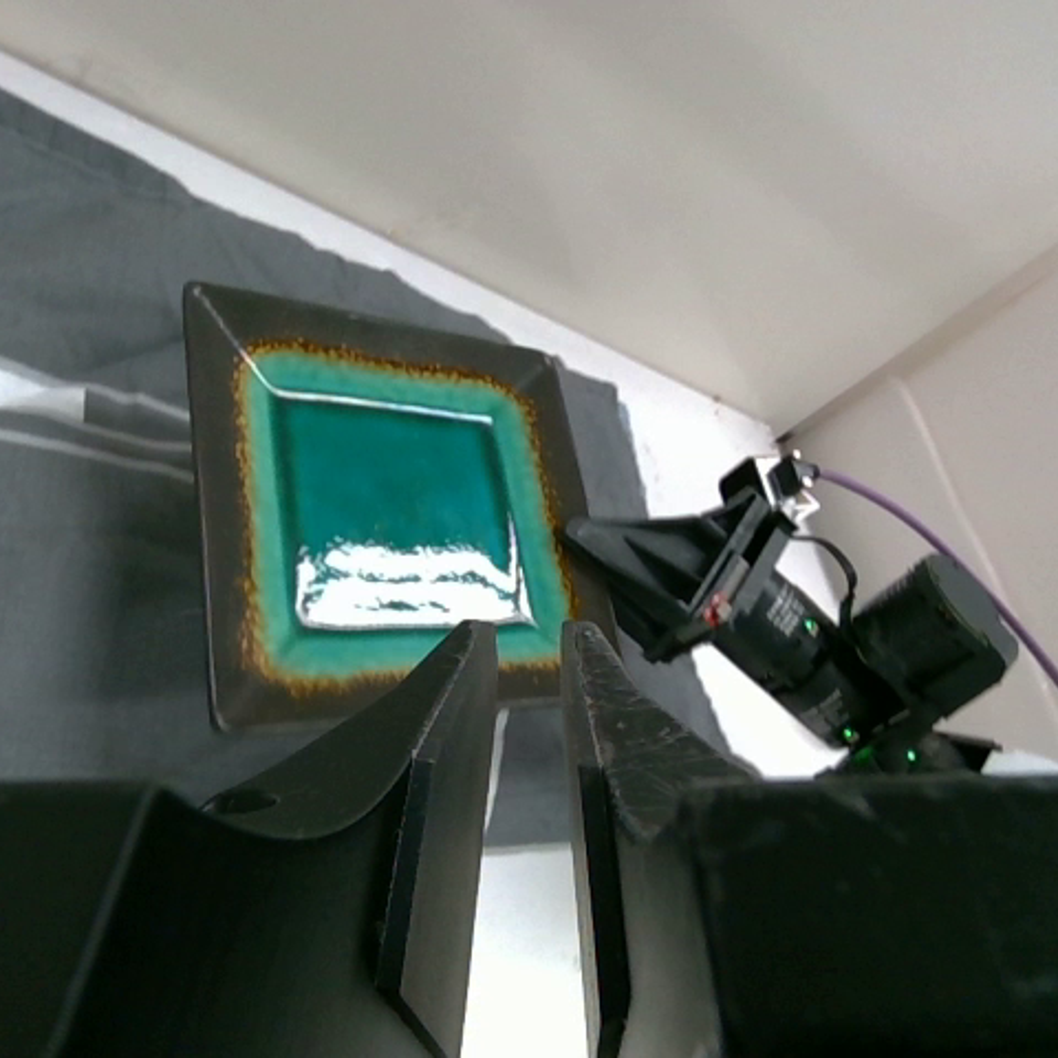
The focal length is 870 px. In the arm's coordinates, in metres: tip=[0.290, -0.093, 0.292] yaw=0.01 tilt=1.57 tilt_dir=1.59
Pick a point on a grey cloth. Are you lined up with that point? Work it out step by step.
Grey cloth: at (38, 618)
Spot straight below the gripper: (47, 956)
Offset right in the picture: about -0.051 m
Offset up in the picture: about 0.126 m
Picture right, in the arm's axes = (cos(yaw), sin(yaw)) = (cos(0.01), sin(0.01)) = (1.000, 0.010)
Picture up, in the arm's axes = (-sin(yaw), cos(yaw)) = (-0.010, 1.000)
Move = offset right * picture right + offset up * picture up = -0.051 * (1.000, 0.010) + 0.126 * (-0.010, 1.000) = (-0.052, 0.125) m
New position = tip + move = (0.290, -0.093) + (-0.052, 0.125) = (0.238, 0.032) m
Length of the move = sqrt((-0.052)^2 + 0.125^2) = 0.135 m
Lined up (within 0.02 m)? 0.135 >= 0.02, so no
